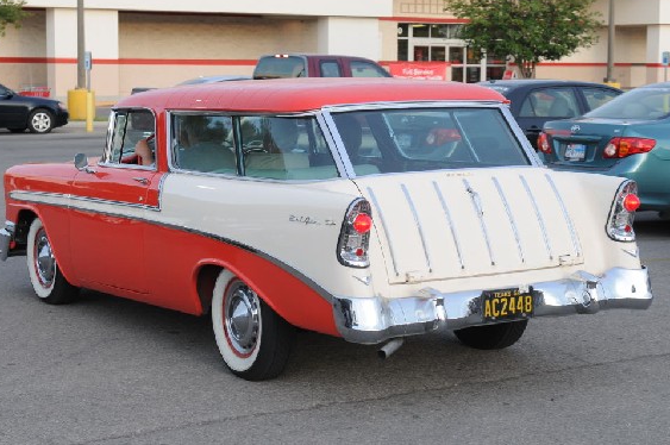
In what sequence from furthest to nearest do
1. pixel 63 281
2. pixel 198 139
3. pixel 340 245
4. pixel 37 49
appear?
pixel 37 49 → pixel 63 281 → pixel 198 139 → pixel 340 245

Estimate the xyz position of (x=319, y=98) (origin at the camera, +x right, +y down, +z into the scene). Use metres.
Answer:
(-0.08, -0.66, 6.82)

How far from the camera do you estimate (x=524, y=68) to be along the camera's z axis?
1748 inches

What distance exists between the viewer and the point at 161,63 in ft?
160

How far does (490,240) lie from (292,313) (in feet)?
3.57

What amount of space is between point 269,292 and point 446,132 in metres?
1.47

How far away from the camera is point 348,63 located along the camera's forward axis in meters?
24.6

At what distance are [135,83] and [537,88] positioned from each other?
3361cm

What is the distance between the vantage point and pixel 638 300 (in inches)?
270

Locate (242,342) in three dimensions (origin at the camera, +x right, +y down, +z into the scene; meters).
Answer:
(-0.50, 0.64, 6.87)

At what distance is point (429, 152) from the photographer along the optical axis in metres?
7.07

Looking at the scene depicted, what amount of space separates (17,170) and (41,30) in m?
39.2

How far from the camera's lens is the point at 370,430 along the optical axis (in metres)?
5.91

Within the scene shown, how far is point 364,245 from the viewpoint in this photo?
6160 millimetres

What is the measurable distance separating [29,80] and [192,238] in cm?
4158

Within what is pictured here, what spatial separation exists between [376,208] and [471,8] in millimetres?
37621

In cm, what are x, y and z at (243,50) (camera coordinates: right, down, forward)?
(-363, -682, 5069)

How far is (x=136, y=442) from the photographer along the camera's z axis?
5726 mm

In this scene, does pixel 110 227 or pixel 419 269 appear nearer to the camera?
pixel 419 269

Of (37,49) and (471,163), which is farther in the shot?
(37,49)

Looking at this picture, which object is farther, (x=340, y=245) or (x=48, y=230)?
(x=48, y=230)

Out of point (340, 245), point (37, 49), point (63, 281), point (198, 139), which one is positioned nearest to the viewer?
point (340, 245)

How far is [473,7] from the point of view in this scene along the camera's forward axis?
4318 centimetres
